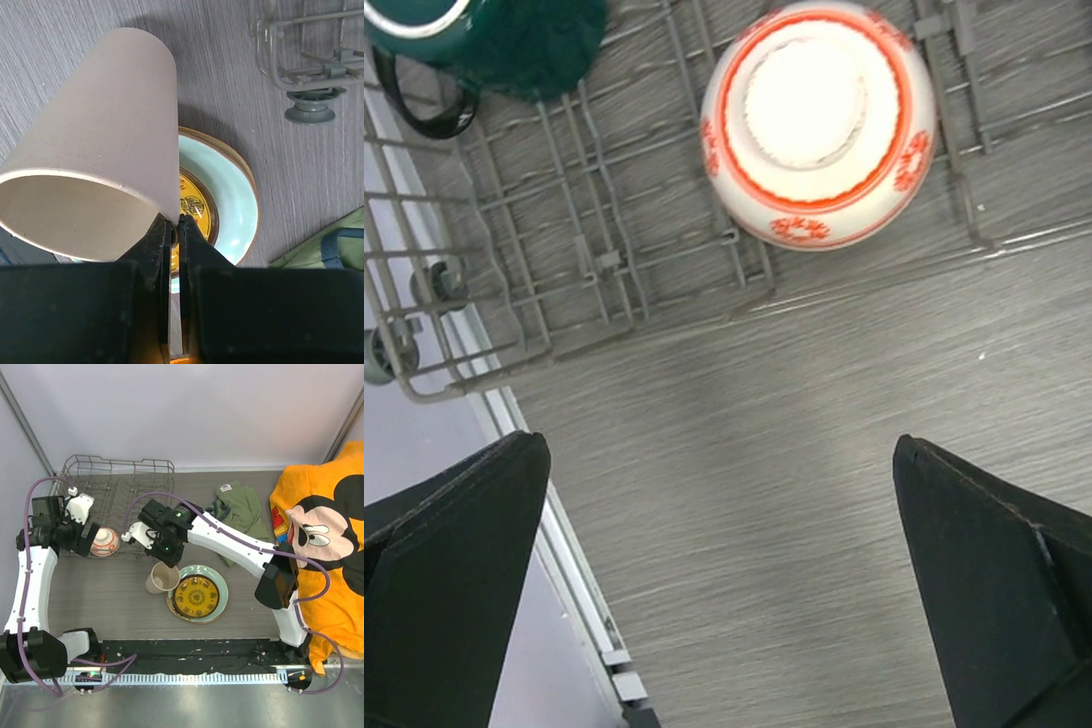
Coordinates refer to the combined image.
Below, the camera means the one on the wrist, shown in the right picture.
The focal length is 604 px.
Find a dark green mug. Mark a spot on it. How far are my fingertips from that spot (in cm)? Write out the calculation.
Where the fingertips would meet: pixel (719, 445), depth ≈ 14.9 cm
Dark green mug: pixel (487, 31), depth ≈ 24.6 cm
Ahead = object depth - fingertip depth = 24.6 - 14.9 = 9.7 cm
Right of the fingertips ≈ -9.8 cm
Down from the fingertips ≈ -15.9 cm
Distance = √(ahead² + right² + down²) = √(9.7² + (-9.8)² + (-15.9)²) = 21.0 cm
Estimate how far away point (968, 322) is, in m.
0.300
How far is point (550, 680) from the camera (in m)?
0.418
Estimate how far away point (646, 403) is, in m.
0.356
